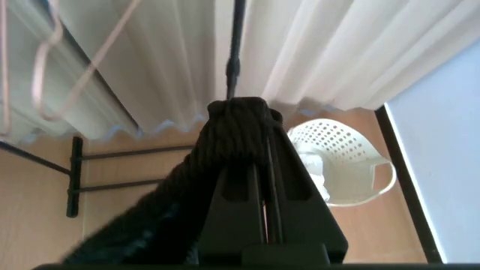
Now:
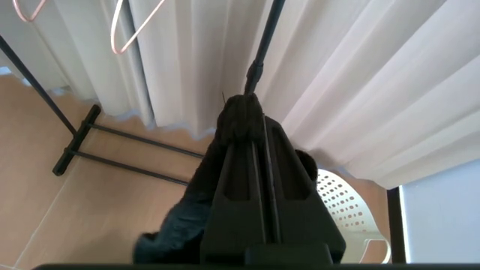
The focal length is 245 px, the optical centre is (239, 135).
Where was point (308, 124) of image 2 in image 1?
[288, 82]
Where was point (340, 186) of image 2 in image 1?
[335, 127]
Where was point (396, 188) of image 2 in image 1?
[382, 106]
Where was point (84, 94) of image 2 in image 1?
[58, 130]
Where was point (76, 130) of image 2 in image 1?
[69, 169]
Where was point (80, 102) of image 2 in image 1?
[58, 139]
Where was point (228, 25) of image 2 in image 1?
[180, 18]
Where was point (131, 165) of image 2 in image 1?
[137, 180]
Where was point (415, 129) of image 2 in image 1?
[388, 53]
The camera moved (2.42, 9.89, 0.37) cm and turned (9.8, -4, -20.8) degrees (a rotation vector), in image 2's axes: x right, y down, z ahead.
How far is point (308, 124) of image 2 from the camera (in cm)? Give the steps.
In image 1: (288, 82)
Lens distortion: small
With the camera's turn undone = (288, 82) rotated by (-9.8, 4, 20.8) degrees = (313, 147)
Disparity in y = 147 - 124 = 23 px
Pixels from centre = 147 - 135 = 12 px
Depth = (focal length × move down - pixels from centre × move ahead) / disparity = (245 × 9.89 - 12 × 0.37) / 23 = (2423.05 - 4.44) / 23 = 2418.61 / 23 = 105.2 cm
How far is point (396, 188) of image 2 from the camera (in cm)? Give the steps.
In image 1: (382, 106)
Lens distortion: small
With the camera's turn undone = (382, 106) rotated by (-9.8, 4, 20.8) degrees = (401, 206)
Disparity in y = 206 - 188 = 18 px
Pixels from centre = 206 - 135 = 71 px
Depth = (focal length × move down - pixels from centre × move ahead) / disparity = (245 × 9.89 - 71 × 0.37) / 18 = (2423.05 - 26.27) / 18 = 2396.78 / 18 = 133.2 cm
